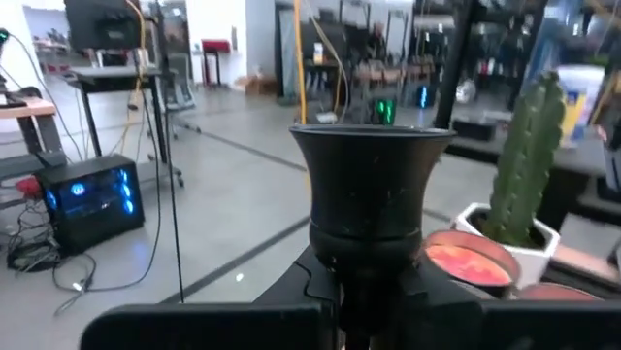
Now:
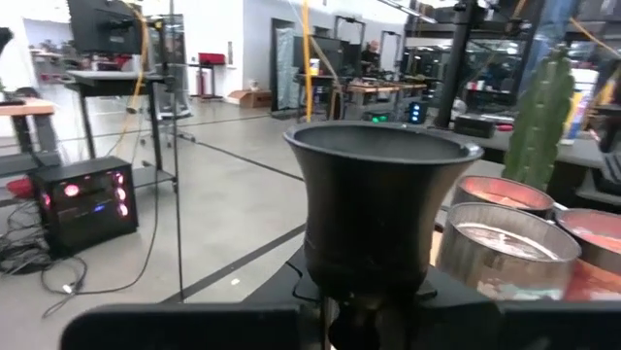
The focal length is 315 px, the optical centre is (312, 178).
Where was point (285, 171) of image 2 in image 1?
[290, 161]
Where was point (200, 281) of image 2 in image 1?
[205, 277]
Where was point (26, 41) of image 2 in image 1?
[29, 33]
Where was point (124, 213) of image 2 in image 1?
[130, 209]
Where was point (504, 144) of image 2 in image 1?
[500, 149]
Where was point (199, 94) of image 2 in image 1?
[204, 82]
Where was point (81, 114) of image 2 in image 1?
[85, 111]
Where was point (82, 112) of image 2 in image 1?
[86, 109]
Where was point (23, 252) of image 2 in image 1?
[35, 250]
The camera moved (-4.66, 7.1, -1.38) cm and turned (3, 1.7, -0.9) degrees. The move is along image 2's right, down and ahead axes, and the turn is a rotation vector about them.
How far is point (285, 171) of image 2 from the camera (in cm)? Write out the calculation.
Same point in image 1: (290, 161)
Lens distortion: small
Corrected for the turn = (290, 161) rotated by (-3, -1.7, 0.9) degrees = (281, 177)
Disparity in y = 177 − 171 = 6 px, too small to triangulate
Depth ≈ 351.9 cm
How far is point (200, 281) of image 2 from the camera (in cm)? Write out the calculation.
Same point in image 1: (205, 277)
Lens distortion: small
Corrected for the turn = (205, 277) rotated by (-3, -1.7, 0.9) degrees = (191, 295)
Disparity in y = 295 − 281 = 14 px
Pixels from centre = 295 − 178 = 117 px
Depth = (focal length × move down − pixels from centre × move ahead) ÷ disparity = (315 × 7.1 − 117 × (-1.38)) ÷ 14 = (2236.5 − (-161.46)) ÷ 14 = 2397.96 ÷ 14 = 171.3 cm
